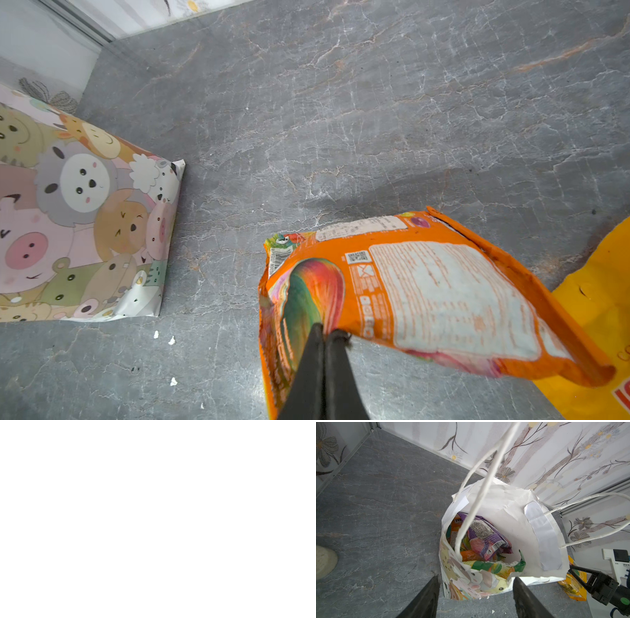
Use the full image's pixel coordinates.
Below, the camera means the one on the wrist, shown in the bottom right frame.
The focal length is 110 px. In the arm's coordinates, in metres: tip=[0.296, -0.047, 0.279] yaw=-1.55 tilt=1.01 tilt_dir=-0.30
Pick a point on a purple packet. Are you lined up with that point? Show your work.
Purple packet: at (485, 537)
Where the gripper would land if it went straight down: (431, 579)
Error right in the picture ≈ 0.076 m
Error up in the picture ≈ 0.077 m
Picture right, in the arm's axes = (cos(yaw), sin(yaw)) = (cos(-1.55), sin(-1.55)) = (0.021, -1.000)
Picture up, in the arm's axes = (-sin(yaw), cos(yaw)) = (1.000, 0.021)
Move = error right · picture right + error up · picture up = 0.076 · (0.021, -1.000) + 0.077 · (1.000, 0.021) = (0.079, -0.074) m
New position = tip + move = (0.296, -0.047) + (0.079, -0.074) = (0.375, -0.121) m
Length of the move = √(0.079² + (-0.074)²) = 0.108 m
Lined up (within 0.02 m)? 0.108 ≥ 0.02, so no
